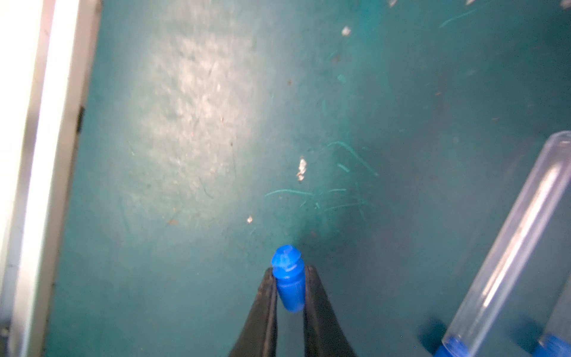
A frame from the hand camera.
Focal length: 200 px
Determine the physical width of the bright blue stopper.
0.5 in.

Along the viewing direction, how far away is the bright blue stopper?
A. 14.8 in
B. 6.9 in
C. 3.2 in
C. 3.2 in

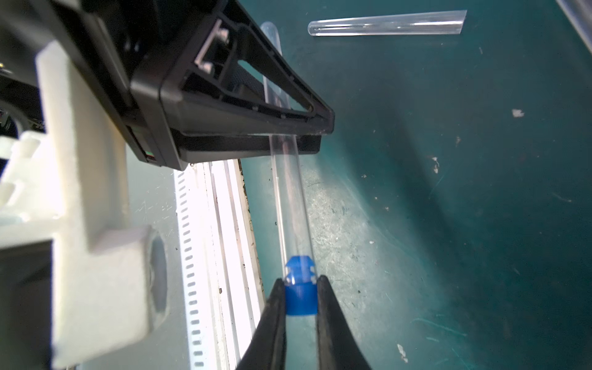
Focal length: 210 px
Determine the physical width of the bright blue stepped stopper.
0.5 in.

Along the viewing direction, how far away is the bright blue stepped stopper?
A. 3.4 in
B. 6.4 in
A. 3.4 in

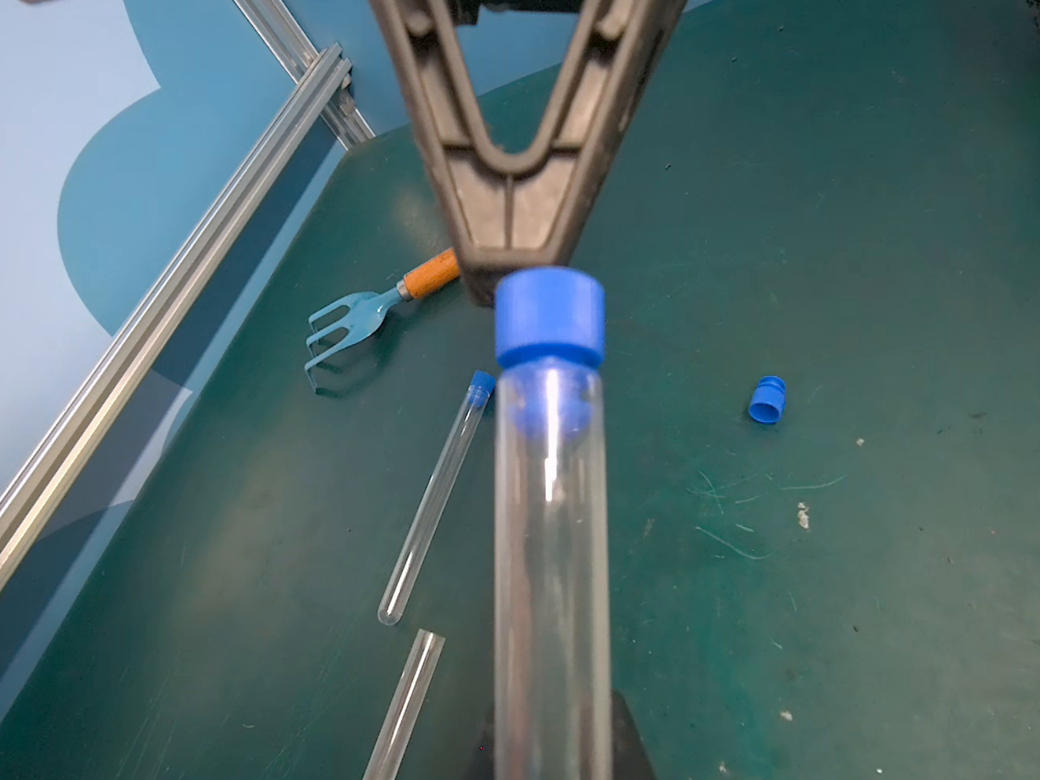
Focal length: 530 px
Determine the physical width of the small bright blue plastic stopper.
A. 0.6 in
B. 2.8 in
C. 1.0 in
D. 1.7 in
A. 0.6 in

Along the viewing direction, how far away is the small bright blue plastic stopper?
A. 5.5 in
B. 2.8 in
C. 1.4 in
B. 2.8 in

